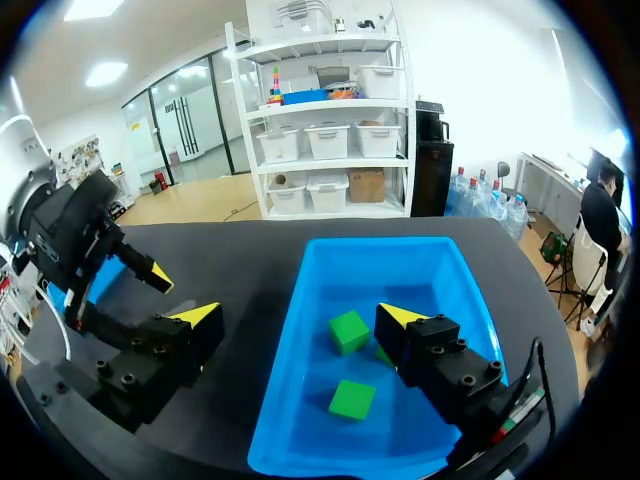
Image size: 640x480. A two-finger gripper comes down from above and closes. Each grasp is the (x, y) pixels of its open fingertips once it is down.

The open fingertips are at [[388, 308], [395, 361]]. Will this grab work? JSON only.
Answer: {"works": false, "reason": "misses"}

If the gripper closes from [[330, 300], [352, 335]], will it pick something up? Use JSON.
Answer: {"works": false, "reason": "finger_hits_object"}

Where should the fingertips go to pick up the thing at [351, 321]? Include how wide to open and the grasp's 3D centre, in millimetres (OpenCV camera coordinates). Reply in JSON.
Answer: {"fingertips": [[348, 307], [361, 368]], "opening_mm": 75, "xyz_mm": [48, 104, 193]}

